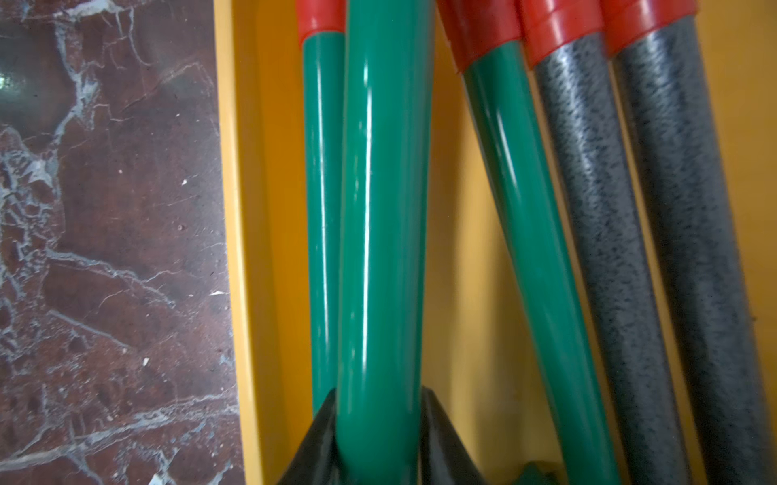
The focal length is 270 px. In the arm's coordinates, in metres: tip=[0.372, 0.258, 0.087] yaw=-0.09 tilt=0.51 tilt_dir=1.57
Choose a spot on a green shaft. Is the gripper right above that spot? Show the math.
Green shaft: at (495, 78)
Going straight down, the gripper lands at: (381, 399)
Offset right in the image ≈ 0.039 m
Offset up in the image ≈ 0.106 m
Image right, in the arm's axes = (cos(yaw), sin(yaw)) = (cos(-0.09), sin(-0.09)) = (0.996, -0.090)
Image up, in the arm's axes = (-sin(yaw), cos(yaw)) = (0.090, 0.996)
Move = offset right · image right + offset up · image up = 0.039 · (0.996, -0.090) + 0.106 · (0.090, 0.996) = (0.048, 0.102) m
Target = tip + move = (0.372, 0.258) + (0.048, 0.102) = (0.420, 0.360) m
Distance to move = √(0.048² + 0.102²) = 0.113 m
Lined up (within 0.02 m)? 0.113 ≥ 0.02, so no
